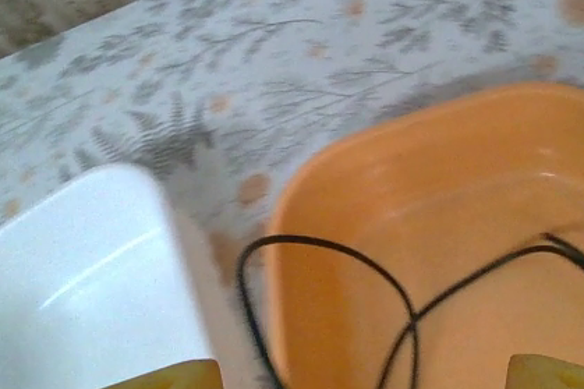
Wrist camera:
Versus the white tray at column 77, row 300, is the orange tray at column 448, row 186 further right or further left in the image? Right.
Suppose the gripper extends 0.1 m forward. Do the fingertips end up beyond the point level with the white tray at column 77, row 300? No.
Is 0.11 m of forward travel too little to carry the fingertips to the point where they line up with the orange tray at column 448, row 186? Yes.
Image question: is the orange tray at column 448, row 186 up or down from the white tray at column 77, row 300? Up.
